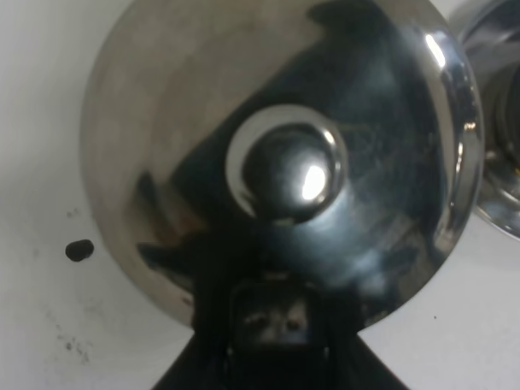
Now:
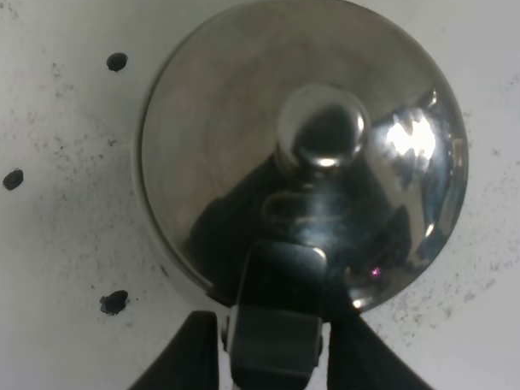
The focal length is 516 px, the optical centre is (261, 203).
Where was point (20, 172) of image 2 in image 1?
out of view
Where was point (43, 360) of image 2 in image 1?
out of view
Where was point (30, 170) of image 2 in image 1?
out of view
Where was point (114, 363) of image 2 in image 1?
out of view
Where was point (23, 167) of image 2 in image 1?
out of view
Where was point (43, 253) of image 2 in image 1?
out of view
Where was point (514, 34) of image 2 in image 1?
out of view
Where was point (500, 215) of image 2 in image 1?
out of view
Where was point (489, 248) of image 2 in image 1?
out of view
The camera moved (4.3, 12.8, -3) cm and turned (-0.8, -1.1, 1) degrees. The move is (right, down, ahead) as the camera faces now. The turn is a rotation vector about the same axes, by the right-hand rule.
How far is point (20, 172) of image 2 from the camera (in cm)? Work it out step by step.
Same point in image 1: out of view, so can't triangulate
Estimated depth: about 23.1 cm
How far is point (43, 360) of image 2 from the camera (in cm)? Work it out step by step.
Same point in image 1: out of view, so can't triangulate
Estimated depth: about 22.4 cm
